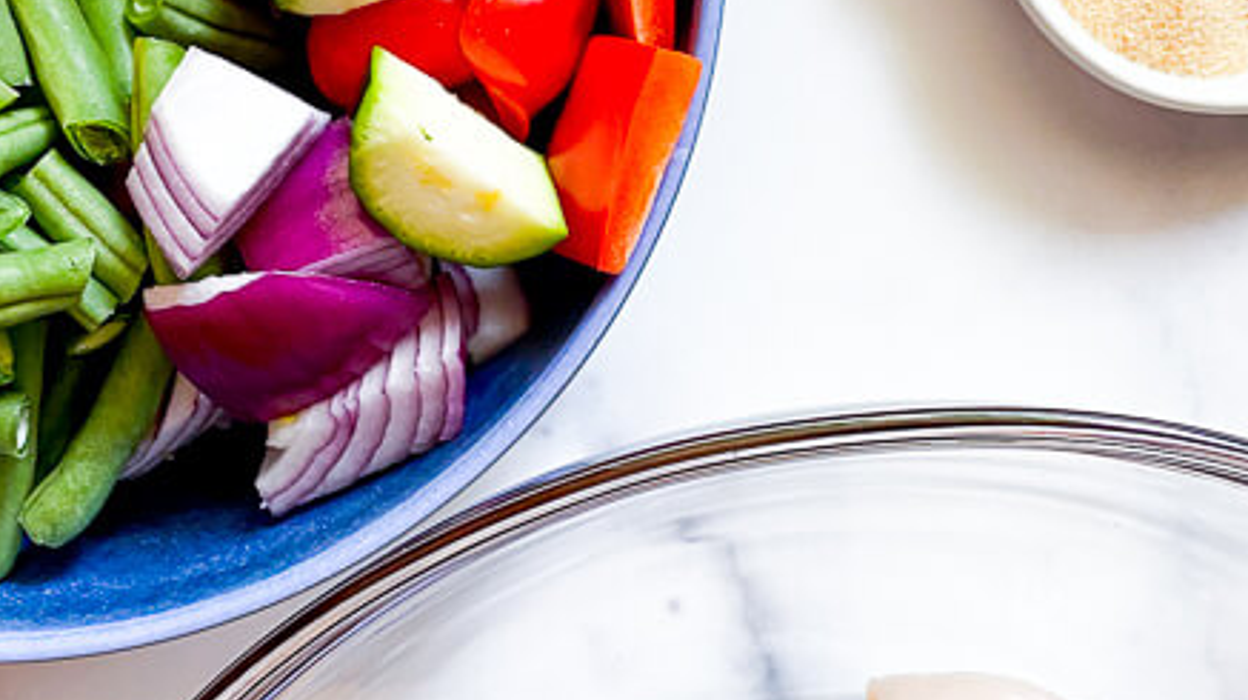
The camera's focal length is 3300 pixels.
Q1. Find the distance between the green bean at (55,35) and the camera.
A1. Around 467 millimetres.

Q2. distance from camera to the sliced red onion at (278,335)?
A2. Around 456 millimetres.

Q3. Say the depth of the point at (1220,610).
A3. Around 495 millimetres.

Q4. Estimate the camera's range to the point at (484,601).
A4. Around 488 millimetres.

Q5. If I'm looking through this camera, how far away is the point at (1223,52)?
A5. Around 502 millimetres.

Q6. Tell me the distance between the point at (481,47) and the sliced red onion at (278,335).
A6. Around 49 millimetres.

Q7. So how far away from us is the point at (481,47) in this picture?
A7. Around 462 millimetres.

